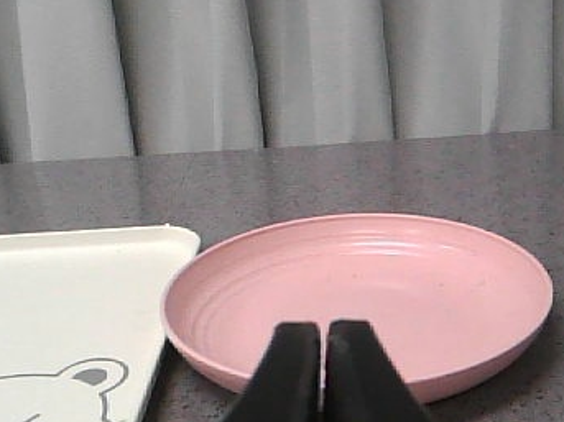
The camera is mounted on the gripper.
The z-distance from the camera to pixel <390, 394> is 4 inches.
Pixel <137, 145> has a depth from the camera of 32 inches.
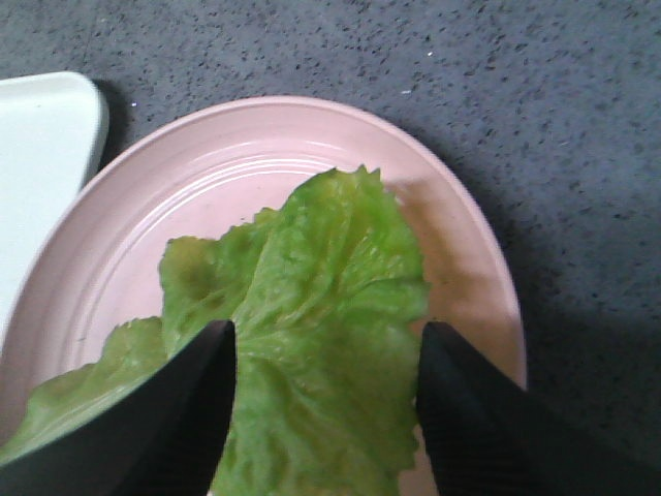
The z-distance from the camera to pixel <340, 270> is 6 inches.
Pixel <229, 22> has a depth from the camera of 11 inches.
